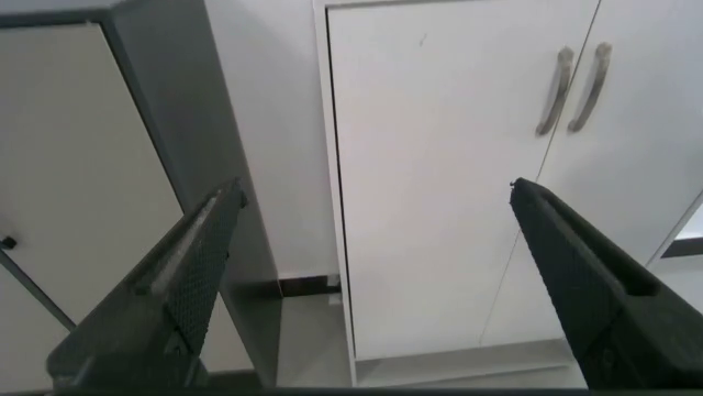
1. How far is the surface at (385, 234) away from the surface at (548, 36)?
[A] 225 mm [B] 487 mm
[A] 225 mm
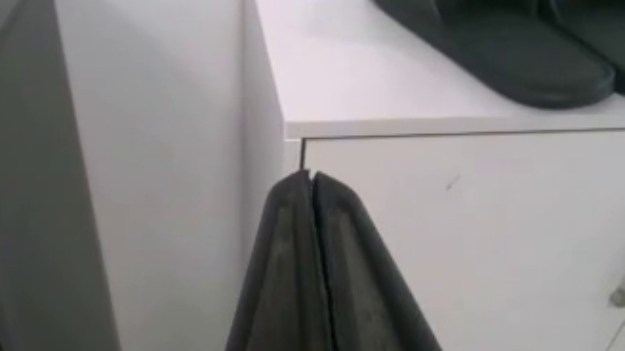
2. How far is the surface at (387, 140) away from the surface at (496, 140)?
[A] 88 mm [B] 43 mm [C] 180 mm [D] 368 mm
[B] 43 mm
